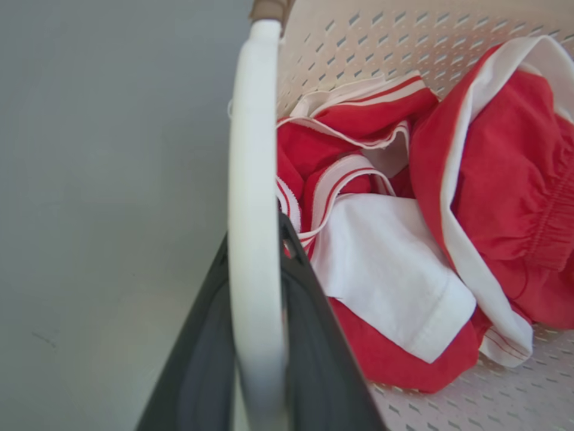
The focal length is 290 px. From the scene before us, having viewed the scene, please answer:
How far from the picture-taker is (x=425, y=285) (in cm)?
16.0

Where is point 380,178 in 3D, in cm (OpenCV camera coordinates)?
(5.6, -2.3, 18.3)

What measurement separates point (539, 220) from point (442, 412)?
110 millimetres

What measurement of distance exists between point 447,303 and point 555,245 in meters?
0.060

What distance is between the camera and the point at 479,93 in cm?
15.3

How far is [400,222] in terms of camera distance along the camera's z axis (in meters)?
0.170

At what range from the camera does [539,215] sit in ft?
0.509

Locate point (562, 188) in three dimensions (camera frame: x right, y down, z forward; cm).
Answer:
(13.4, -1.3, 15.1)

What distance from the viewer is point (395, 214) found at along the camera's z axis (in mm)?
170

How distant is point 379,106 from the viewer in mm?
186

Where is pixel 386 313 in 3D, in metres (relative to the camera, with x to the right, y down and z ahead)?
(0.053, 0.053, 0.166)

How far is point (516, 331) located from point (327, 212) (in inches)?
5.23

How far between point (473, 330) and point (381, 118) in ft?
0.444

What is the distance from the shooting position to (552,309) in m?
0.201

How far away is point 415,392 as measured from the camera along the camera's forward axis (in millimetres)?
174

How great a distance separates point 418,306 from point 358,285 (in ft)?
0.102

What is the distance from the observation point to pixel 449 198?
0.508 feet

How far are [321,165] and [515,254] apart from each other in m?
0.113
